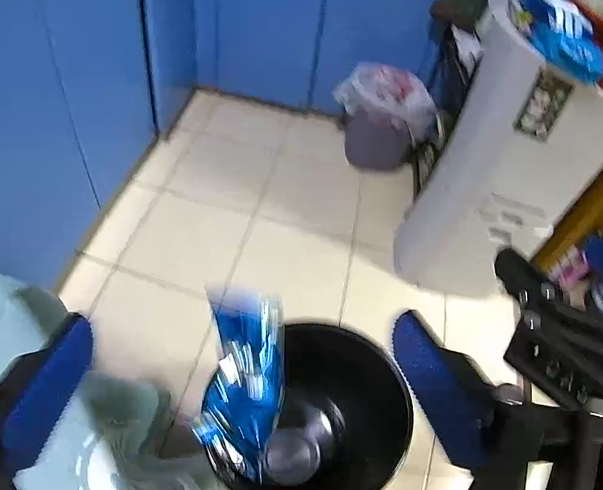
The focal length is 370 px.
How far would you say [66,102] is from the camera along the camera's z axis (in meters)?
0.653

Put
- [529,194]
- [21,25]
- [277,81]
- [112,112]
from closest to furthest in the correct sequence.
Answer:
[21,25] < [529,194] < [112,112] < [277,81]

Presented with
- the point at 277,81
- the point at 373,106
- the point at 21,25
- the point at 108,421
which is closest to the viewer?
the point at 108,421

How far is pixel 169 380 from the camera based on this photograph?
0.768 m

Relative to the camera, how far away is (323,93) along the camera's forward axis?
4.342 feet

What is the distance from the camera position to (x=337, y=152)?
1323 mm

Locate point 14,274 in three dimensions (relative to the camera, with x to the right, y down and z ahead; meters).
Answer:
(-0.606, 0.075, 0.630)

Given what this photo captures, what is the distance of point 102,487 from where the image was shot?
0.166 meters

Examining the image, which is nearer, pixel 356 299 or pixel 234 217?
pixel 356 299

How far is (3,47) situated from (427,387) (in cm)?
71.9

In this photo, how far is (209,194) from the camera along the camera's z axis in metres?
1.110

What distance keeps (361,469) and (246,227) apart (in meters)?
0.758

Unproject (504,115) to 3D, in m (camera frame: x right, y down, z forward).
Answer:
(0.384, -0.226, 0.591)

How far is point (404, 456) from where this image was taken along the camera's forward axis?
0.335 meters

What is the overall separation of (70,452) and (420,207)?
0.932m

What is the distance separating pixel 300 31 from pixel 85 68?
29.54 inches

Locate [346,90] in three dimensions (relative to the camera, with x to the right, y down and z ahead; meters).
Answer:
(0.153, -0.482, 1.110)

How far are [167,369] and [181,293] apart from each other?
0.669ft

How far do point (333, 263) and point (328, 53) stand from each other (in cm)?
72.7

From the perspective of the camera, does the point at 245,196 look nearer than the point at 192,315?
No

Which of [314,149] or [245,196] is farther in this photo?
[314,149]

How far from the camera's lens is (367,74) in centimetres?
111.9

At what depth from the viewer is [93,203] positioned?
0.899 metres
